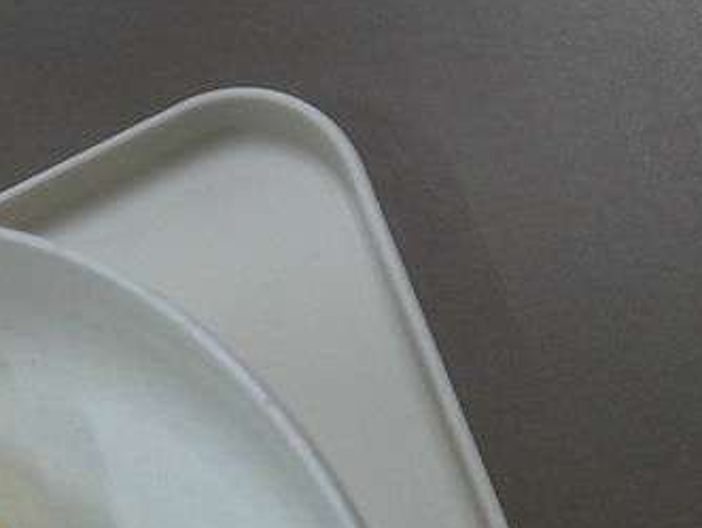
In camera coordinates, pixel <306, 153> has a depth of 23 cm.
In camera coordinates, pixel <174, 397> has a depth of 19 cm.
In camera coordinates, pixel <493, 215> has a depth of 22 cm.
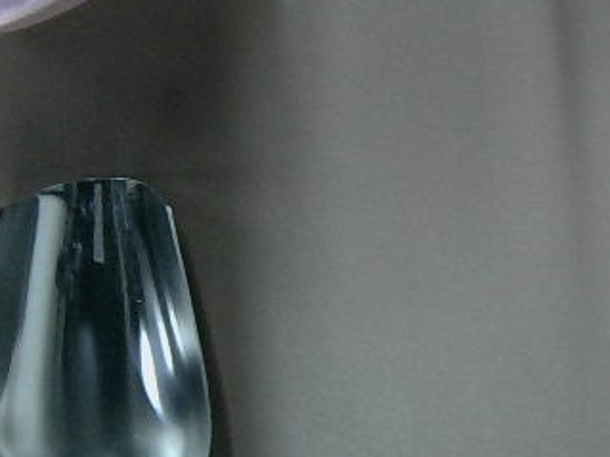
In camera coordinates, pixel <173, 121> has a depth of 38 cm.
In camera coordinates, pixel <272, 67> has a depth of 37 cm.
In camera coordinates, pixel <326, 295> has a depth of 38 cm.
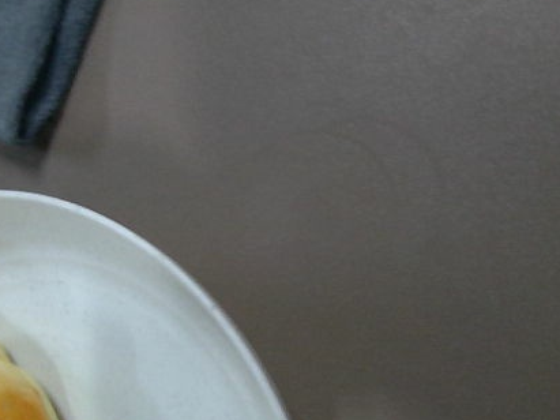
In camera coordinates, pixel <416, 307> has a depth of 19 cm.
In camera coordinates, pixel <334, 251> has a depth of 20 cm.
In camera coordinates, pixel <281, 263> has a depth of 20 cm.
